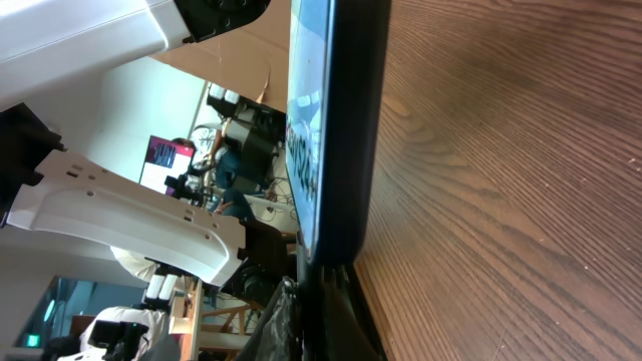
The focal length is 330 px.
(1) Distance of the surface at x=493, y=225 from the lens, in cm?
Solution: roughly 27.7 cm
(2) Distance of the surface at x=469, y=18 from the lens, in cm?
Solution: roughly 37.7 cm
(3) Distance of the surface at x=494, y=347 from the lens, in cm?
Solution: roughly 24.8 cm
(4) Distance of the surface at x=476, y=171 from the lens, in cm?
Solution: roughly 30.7 cm
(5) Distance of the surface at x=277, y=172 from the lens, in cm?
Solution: roughly 348.4 cm
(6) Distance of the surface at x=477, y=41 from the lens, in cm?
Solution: roughly 35.5 cm
